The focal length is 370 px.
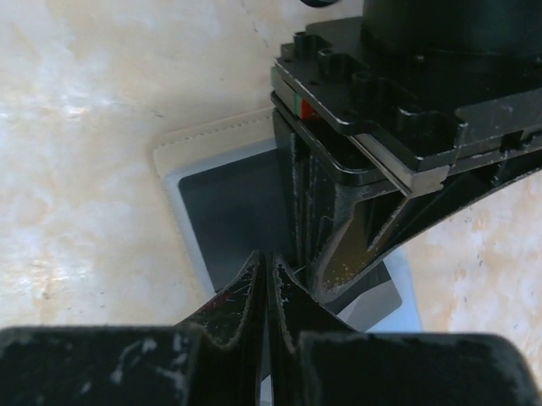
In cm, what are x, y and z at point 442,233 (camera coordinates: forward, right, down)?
(18.9, 8.9, 1.6)

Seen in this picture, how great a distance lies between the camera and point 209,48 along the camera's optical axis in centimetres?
14.1

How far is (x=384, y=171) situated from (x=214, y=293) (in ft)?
0.32

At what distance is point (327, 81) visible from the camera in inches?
3.94

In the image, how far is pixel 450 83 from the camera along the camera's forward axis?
8.3 centimetres

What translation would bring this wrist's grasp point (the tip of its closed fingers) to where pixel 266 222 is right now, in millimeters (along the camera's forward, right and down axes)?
(2, 0, -13)

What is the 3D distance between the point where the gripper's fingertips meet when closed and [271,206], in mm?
20

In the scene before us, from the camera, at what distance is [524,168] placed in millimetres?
107

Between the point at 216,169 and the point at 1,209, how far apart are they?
78 millimetres

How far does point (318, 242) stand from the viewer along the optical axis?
4.95 inches

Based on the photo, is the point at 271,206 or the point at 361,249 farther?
the point at 271,206

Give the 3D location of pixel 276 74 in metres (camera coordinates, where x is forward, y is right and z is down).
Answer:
(0.121, 0.002, -0.043)

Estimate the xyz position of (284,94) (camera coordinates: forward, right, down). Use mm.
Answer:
(121, 4, -36)

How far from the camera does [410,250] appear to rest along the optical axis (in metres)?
0.18

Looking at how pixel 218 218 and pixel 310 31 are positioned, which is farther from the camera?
pixel 218 218

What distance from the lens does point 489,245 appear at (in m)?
0.20

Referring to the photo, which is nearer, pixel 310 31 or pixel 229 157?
pixel 310 31

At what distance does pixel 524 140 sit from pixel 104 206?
0.14 meters

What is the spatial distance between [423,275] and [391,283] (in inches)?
1.21

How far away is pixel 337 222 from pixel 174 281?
0.08 meters

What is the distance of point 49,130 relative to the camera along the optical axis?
13.2 centimetres

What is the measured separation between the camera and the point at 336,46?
0.350 feet

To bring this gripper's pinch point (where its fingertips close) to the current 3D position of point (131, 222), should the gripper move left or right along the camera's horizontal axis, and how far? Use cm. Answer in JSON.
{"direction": "left", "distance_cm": 5.3}

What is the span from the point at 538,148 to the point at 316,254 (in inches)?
2.91

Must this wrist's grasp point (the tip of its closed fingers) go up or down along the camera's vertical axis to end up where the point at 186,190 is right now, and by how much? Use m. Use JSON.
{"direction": "up", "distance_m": 0.026}
